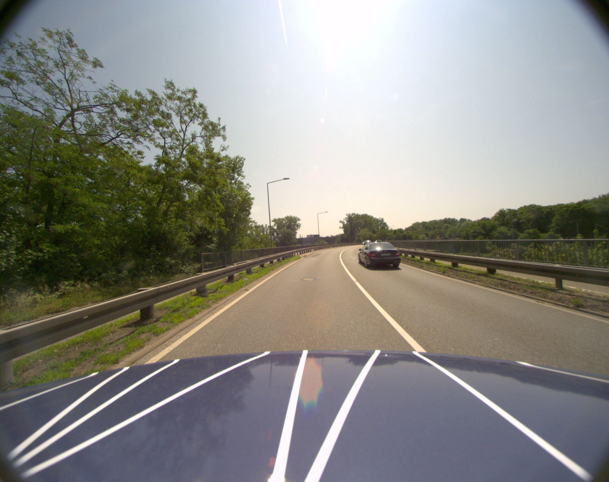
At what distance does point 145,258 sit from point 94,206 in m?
3.15

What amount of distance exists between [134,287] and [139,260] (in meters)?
2.37

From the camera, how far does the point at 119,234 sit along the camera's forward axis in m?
7.49

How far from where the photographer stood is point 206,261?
11.6 metres

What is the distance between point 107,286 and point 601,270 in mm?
15639

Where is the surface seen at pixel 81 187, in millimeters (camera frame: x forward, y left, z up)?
(6223, 6531, 1617)

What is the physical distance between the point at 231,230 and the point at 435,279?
1213 cm

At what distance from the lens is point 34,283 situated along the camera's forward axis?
19.1 feet

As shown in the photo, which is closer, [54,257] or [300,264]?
[54,257]

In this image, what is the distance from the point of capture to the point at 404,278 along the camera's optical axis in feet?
30.4

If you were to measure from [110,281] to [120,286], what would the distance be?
32 centimetres

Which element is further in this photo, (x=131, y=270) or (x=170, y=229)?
(x=170, y=229)

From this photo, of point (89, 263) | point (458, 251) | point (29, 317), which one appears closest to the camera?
point (29, 317)

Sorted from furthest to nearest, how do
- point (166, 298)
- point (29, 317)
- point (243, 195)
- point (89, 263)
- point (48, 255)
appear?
point (243, 195)
point (89, 263)
point (48, 255)
point (29, 317)
point (166, 298)

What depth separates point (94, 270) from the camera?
288 inches

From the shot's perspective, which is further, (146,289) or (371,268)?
(371,268)

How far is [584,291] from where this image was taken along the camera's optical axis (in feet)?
14.6

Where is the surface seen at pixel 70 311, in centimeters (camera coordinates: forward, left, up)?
(550, 605, -176)

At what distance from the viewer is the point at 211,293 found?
259 inches

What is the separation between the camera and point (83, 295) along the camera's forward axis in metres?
6.32

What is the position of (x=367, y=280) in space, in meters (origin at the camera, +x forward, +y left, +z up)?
(8.90, -2.56, -1.56)

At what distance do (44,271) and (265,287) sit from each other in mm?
6209

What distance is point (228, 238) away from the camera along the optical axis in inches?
577
